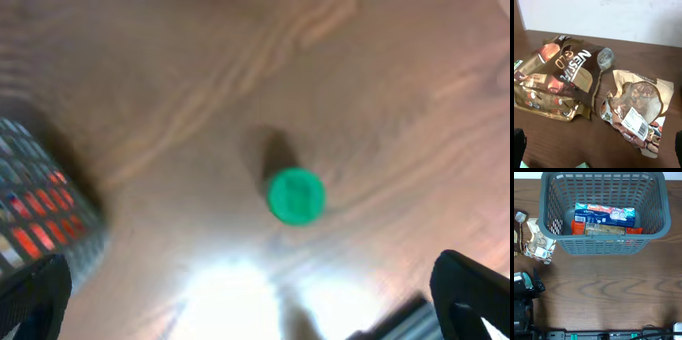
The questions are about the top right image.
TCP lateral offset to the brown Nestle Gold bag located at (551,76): 9.0cm to the left.
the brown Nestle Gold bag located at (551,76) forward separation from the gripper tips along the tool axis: 18.5cm.
